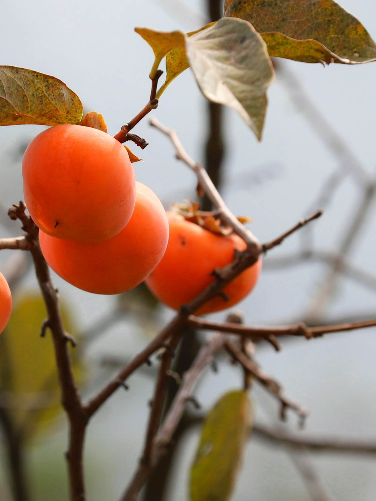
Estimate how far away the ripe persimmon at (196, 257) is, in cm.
217.7
